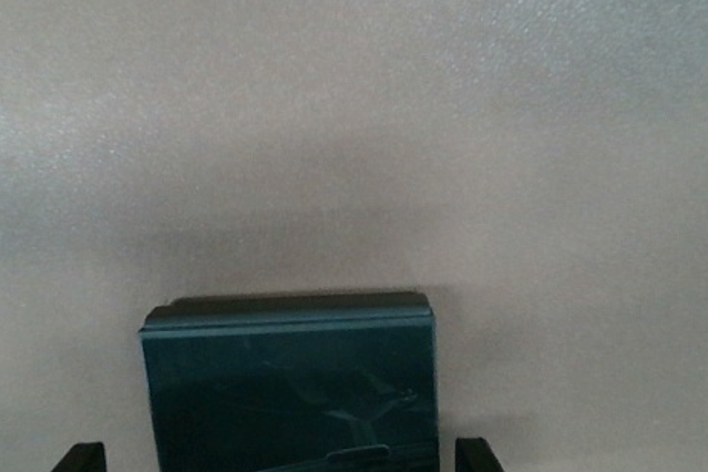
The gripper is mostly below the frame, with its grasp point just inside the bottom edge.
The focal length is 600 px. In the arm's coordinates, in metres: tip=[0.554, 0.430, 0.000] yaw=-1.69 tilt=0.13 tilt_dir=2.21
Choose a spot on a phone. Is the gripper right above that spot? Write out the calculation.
Phone: pixel (293, 432)
Spot straight below the gripper: (281, 451)
Gap right in the picture: about 0.005 m
Gap up in the picture: about 0.014 m
Picture right, in the arm's axes = (cos(yaw), sin(yaw)) = (cos(-1.69), sin(-1.69)) = (-0.119, -0.993)
Picture up, in the arm's axes = (-sin(yaw), cos(yaw)) = (0.993, -0.119)
Move = gap right * picture right + gap up * picture up = 0.005 * (-0.119, -0.993) + 0.014 * (0.993, -0.119) = (0.013, -0.007) m
New position = tip + move = (0.554, 0.430) + (0.013, -0.007) = (0.567, 0.423) m
Distance to move = sqrt(0.013^2 + (-0.007)^2) = 0.015 m
Lined up (within 0.02 m)? 0.015 < 0.02, so yes
